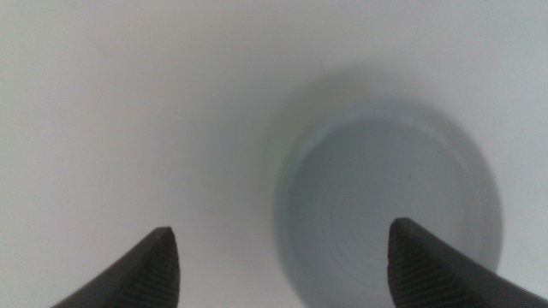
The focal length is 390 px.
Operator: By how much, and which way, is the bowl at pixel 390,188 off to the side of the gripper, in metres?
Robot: 0.09 m to the right
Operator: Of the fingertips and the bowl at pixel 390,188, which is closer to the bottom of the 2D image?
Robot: the fingertips
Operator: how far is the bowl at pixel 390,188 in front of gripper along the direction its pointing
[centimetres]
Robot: 19 cm
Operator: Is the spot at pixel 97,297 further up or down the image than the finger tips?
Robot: down
